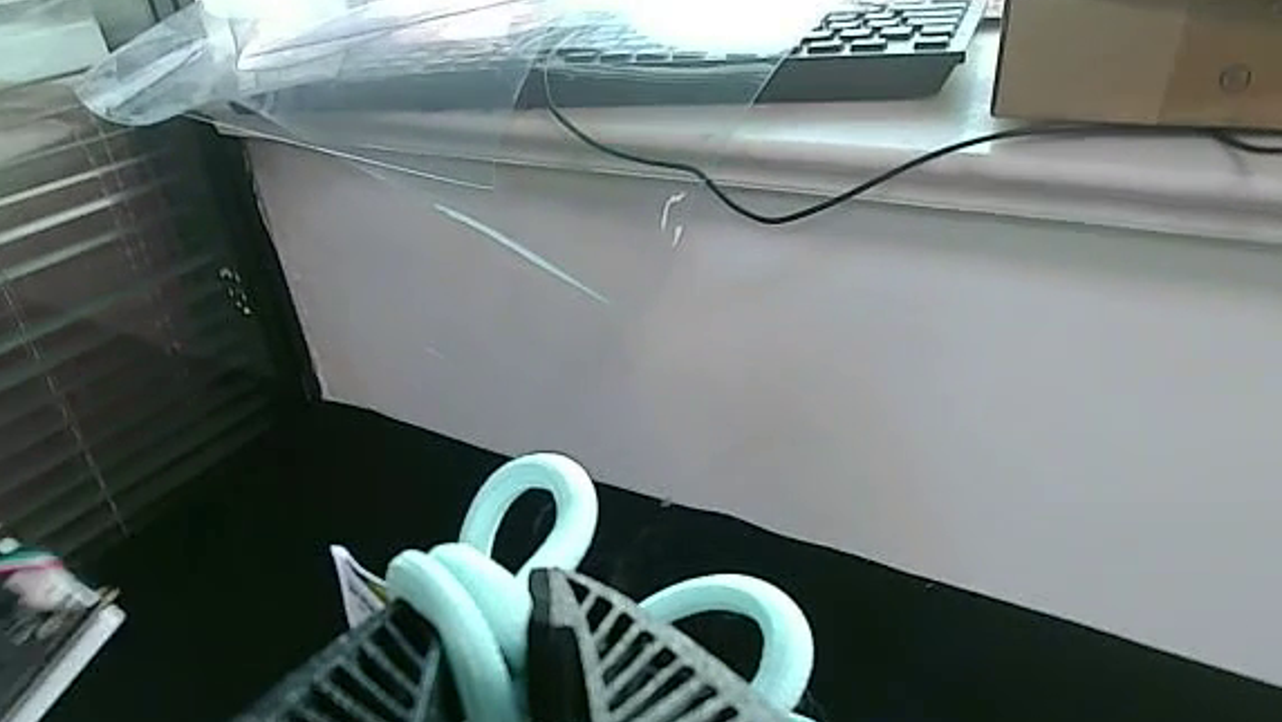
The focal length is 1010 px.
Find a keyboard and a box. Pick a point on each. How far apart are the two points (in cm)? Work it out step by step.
Keyboard: at (875, 50), depth ≈ 46.7 cm
Box: at (1115, 59), depth ≈ 39.3 cm
Difference in the image plane ≈ 7.9 cm
Depth difference = 46.7 - 39.3 = 7.4 cm
Distance = sqrt(difference in the image plane^2 + depth difference^2) = sqrt(7.9^2 + 7.4^2) = 10.8 cm
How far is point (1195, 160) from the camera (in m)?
0.389
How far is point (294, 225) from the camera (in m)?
0.745
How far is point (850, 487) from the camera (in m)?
0.607
